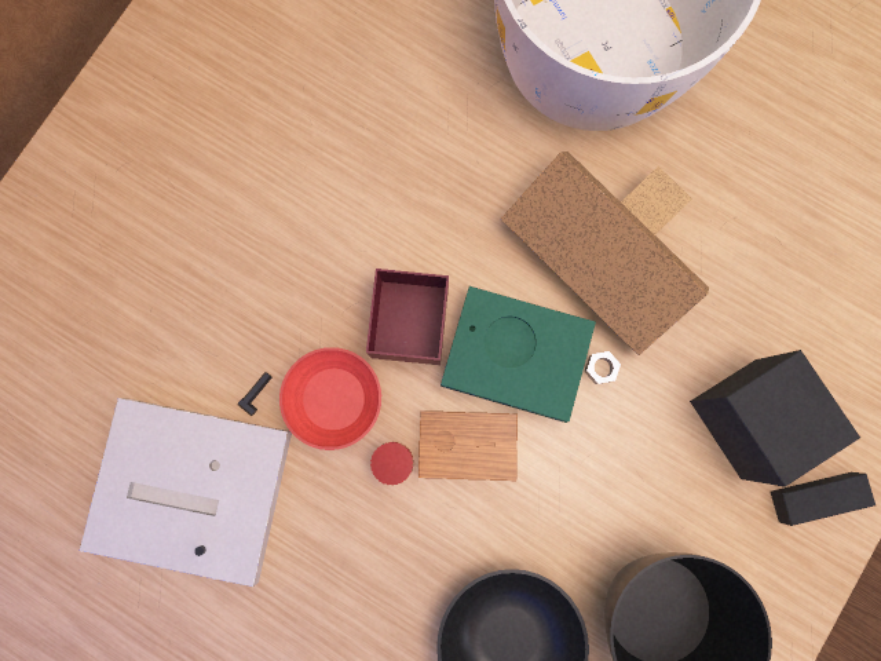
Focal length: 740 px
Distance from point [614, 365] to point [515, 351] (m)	0.09
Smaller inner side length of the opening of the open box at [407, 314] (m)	0.06
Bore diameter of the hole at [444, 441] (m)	0.02
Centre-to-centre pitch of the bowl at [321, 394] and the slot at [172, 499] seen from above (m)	0.16
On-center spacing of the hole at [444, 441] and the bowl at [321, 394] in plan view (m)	0.10
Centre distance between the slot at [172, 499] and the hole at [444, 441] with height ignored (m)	0.23
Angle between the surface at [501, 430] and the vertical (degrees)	90
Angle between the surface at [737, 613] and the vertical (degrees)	10
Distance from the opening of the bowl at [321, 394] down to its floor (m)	0.02
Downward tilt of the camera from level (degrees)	83
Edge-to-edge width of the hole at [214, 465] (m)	0.01
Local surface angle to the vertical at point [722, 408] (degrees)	0
